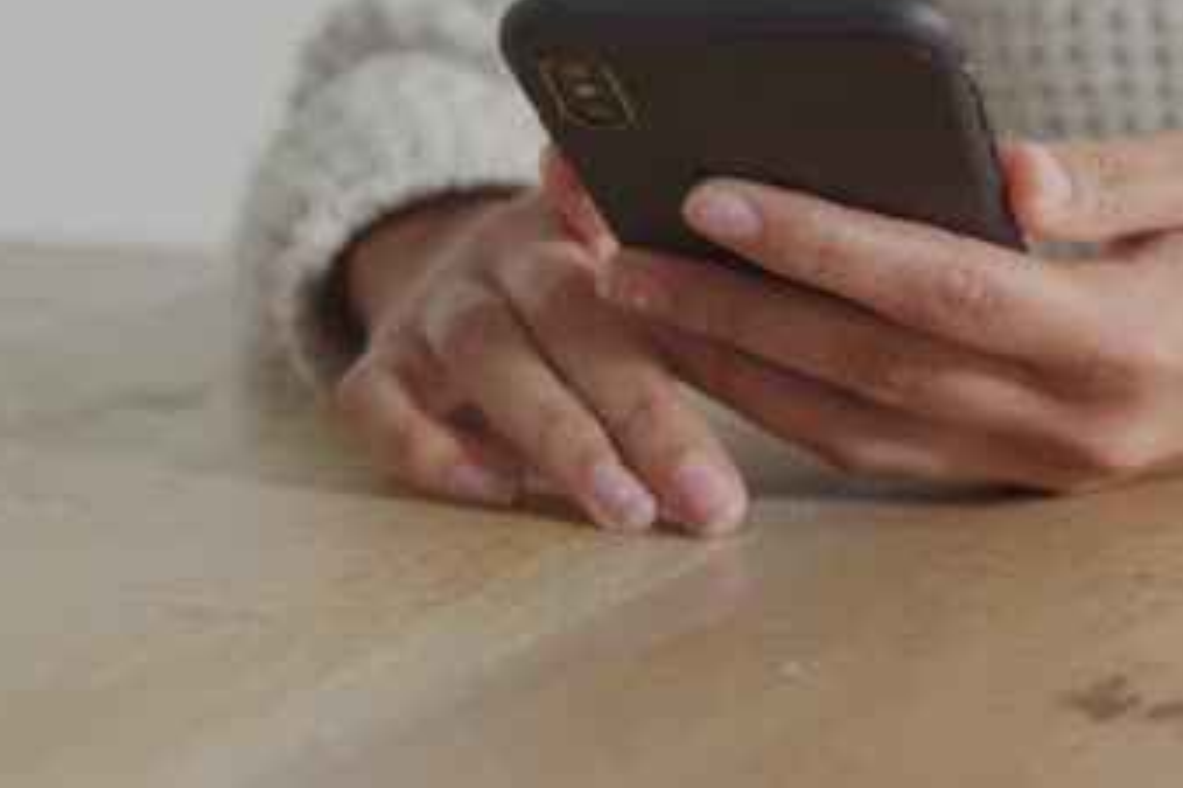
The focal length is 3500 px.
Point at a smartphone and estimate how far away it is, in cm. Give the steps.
Position in the image: (761, 103)
Opposite edges: (509, 64), (992, 131)
Size in the image = sqrt((992 - 509)**2 + (131 - 64)**2) = 488 px
Real size ~ 7.8 cm
Distance = focal length * real size / size in the image = 3500 * 7.8 / 488 = 55.9 cm
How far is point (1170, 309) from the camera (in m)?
0.59
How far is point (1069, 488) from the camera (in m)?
0.60
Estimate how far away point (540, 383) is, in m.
0.61
